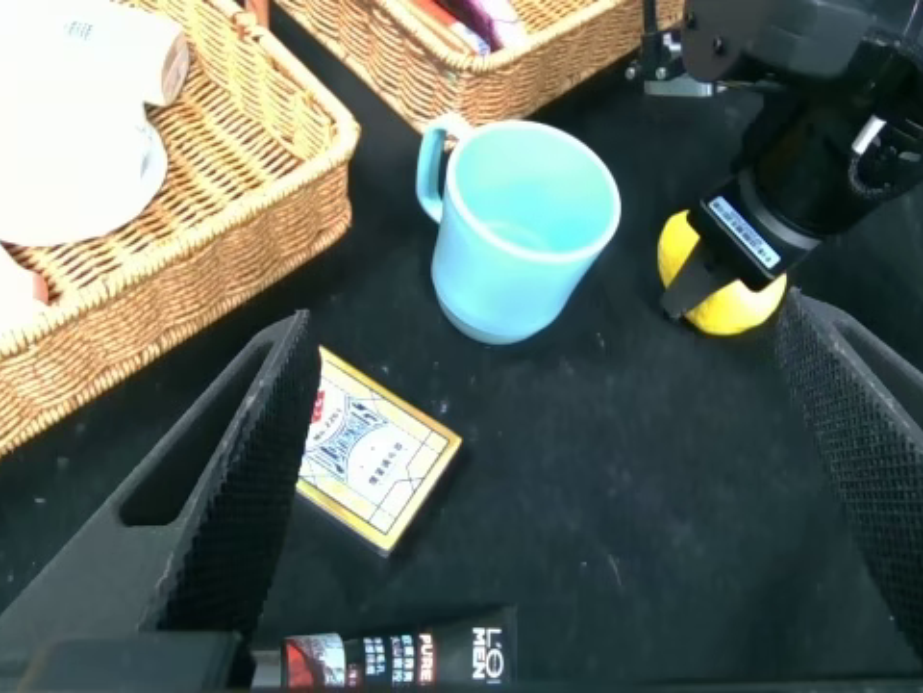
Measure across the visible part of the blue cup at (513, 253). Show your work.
Actual size ~ 11.1 cm
Opposite edges: (506, 343), (524, 122)
Size in pixels = sqrt((524 - 506)**2 + (343 - 122)**2) = 222 px
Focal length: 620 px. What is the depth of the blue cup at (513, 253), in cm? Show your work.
Distance from the camera = focal length * actual size / size in pixels = 620 * 11.1 / 222 = 31.0 cm
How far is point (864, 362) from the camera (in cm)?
9.7
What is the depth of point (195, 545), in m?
0.071
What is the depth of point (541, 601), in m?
0.282
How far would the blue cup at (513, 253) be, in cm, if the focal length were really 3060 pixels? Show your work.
Distance from the camera = focal length * actual size / size in pixels = 3060 * 11.1 / 222 = 153.0 cm
